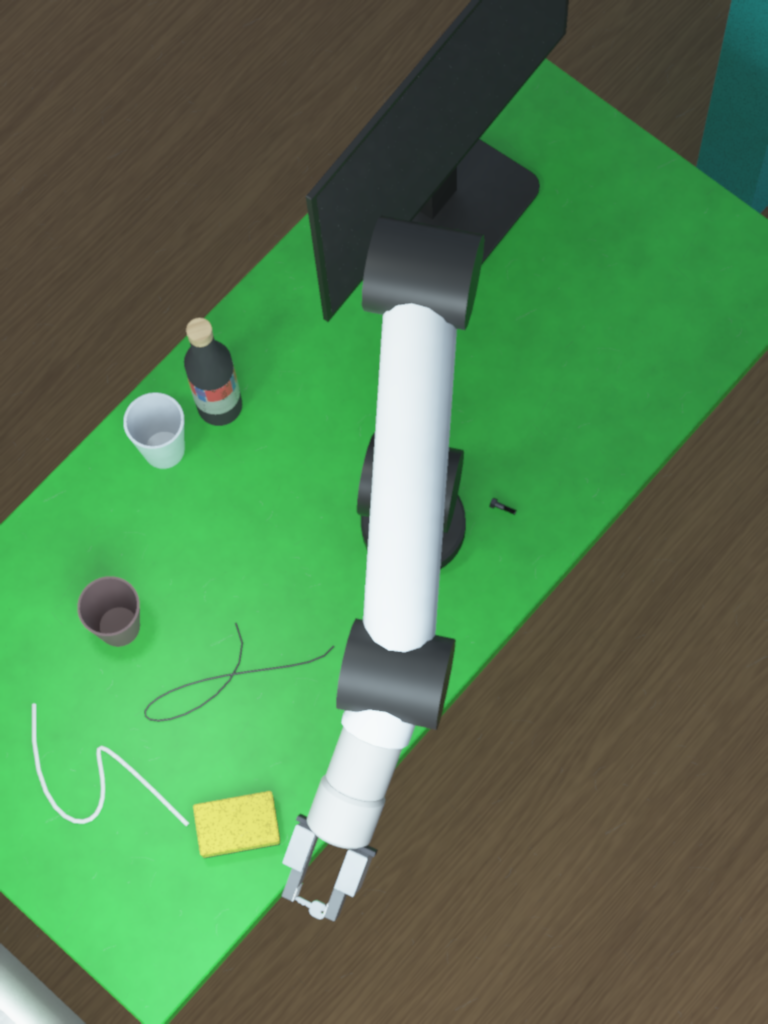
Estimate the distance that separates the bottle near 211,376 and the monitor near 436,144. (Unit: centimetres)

40 cm

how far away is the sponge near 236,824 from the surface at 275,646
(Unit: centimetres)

23 cm

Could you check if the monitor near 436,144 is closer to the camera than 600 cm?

yes

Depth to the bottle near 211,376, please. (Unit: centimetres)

257 cm

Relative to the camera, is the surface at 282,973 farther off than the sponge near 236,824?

yes

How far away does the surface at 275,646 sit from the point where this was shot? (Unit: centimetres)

261 cm

